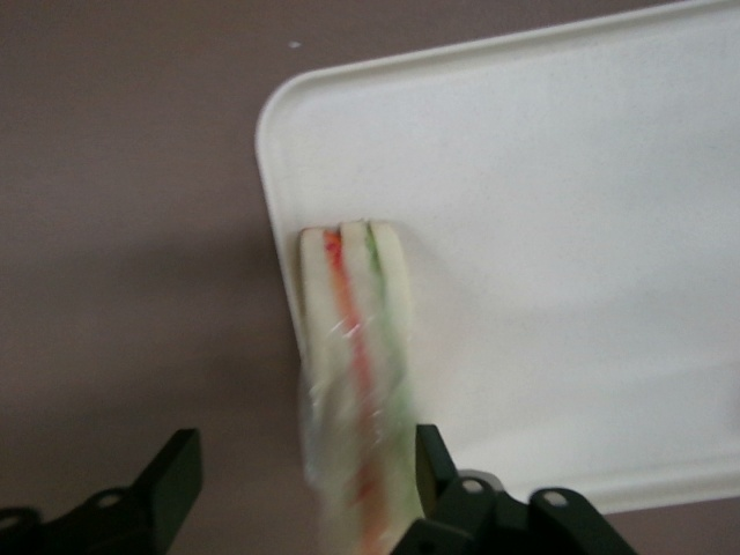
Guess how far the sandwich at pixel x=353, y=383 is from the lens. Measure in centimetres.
19.4 cm

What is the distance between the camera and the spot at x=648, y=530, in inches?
11.0 in

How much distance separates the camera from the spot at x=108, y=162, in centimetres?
23.5 cm

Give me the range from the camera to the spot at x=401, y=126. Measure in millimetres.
229 mm

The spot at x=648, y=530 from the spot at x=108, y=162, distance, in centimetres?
38.3 cm

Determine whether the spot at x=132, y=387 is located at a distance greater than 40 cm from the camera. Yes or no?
no

